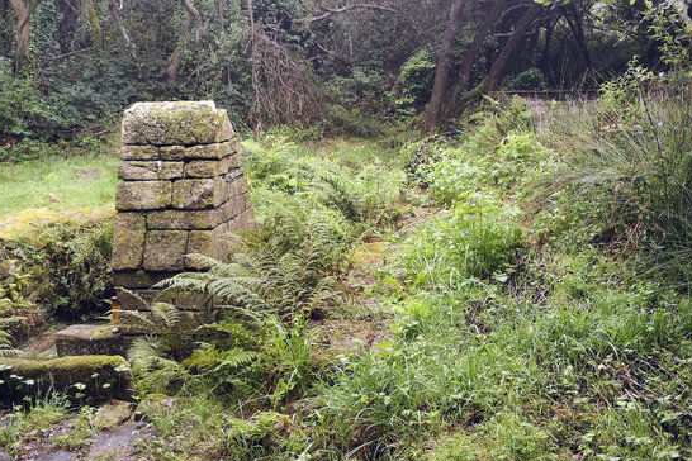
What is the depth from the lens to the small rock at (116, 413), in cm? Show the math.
Edges: (94, 421), (132, 407)
Physical span across the line of sight ≈ 25.2 cm
Span in the image = √((132 - 94)² + (421 - 407)²) = 40 px
Focal length ≈ 620 px
Depth = focal length · physical span / span in the image = 620 · 25.2 / 40 = 390.6 cm
